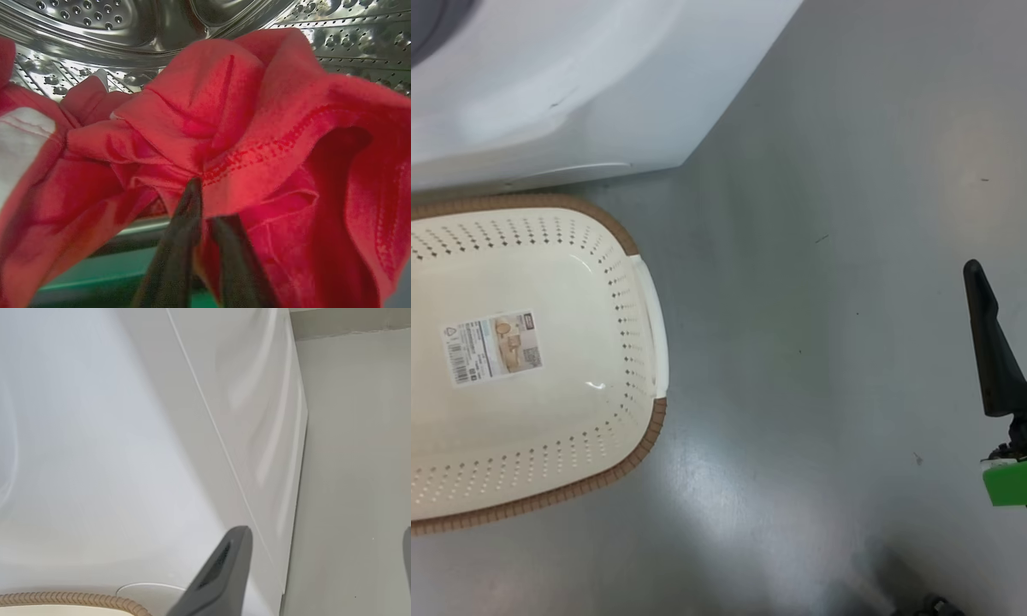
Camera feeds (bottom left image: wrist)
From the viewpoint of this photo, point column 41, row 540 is 37.6 cm away.
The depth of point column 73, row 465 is 29.5 cm.
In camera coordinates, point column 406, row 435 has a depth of 61.4 cm.
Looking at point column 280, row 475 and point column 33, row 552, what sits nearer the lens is point column 33, row 552.
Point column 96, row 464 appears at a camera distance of 28.8 cm.
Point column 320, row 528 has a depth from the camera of 53.0 cm.
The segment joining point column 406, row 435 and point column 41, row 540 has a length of 55.5 cm.
